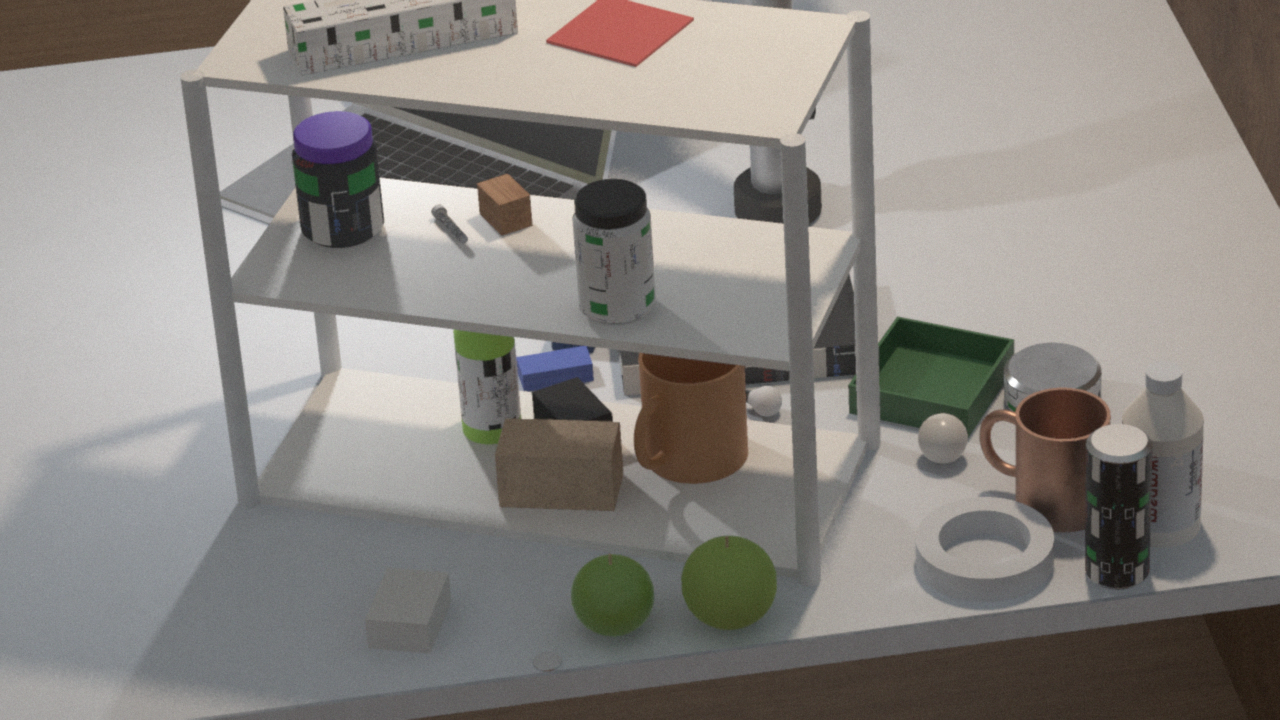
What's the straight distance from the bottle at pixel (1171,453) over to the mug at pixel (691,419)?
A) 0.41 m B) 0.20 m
A)
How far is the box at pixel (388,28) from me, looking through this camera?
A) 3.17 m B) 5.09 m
A)
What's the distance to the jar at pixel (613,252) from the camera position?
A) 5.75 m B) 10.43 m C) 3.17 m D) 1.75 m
C)
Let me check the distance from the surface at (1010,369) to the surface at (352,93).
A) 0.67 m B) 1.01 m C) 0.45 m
A)
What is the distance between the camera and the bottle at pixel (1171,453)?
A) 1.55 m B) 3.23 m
B)
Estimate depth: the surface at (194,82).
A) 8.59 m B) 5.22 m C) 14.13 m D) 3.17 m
D)
